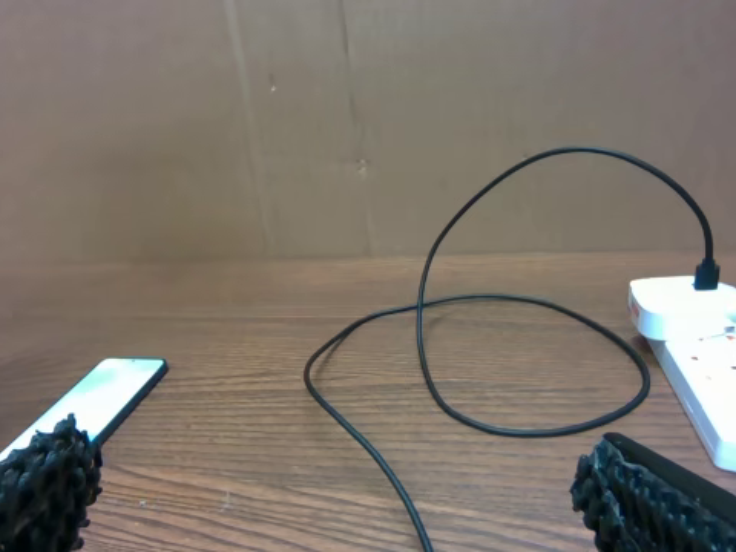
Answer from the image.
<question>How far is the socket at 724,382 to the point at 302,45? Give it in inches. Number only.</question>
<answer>20.5</answer>
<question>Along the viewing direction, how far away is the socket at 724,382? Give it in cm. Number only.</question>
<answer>33.3</answer>
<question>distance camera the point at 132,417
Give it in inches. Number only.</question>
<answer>16.2</answer>
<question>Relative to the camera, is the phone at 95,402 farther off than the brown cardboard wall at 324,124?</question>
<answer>No.</answer>
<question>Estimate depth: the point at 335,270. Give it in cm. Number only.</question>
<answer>63.2</answer>
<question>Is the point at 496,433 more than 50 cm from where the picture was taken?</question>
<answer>No.</answer>
